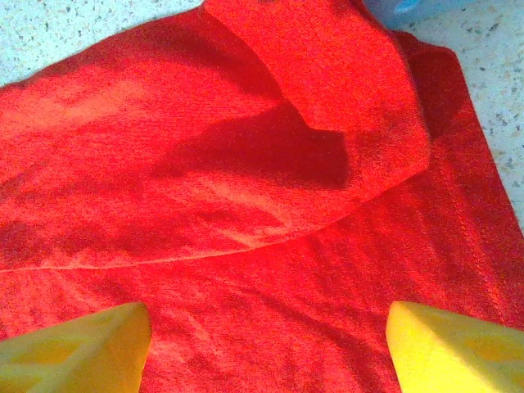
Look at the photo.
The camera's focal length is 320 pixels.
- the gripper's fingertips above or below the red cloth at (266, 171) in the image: Below
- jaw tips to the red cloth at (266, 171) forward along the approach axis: 58 mm
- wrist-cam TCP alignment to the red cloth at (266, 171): Left 0 mm, then up 23 mm
